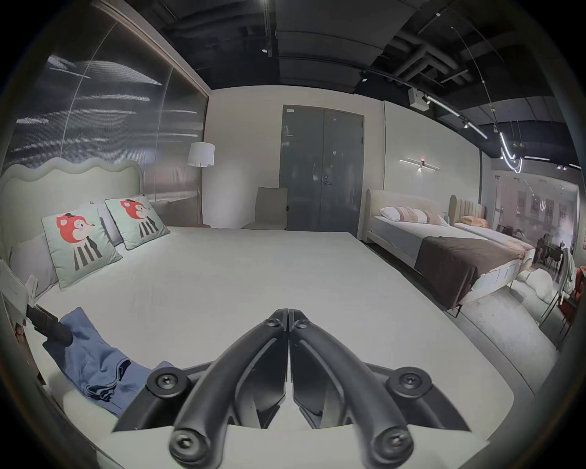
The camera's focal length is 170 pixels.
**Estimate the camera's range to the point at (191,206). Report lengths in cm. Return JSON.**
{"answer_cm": 240.3}

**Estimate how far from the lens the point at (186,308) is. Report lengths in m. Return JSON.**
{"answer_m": 0.410}

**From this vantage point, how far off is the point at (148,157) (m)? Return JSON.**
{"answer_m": 1.329}

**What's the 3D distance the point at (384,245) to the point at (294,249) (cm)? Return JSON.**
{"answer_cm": 185.5}

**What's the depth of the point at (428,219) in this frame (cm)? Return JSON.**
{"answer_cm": 238.9}

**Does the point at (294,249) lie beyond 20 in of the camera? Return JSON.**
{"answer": true}

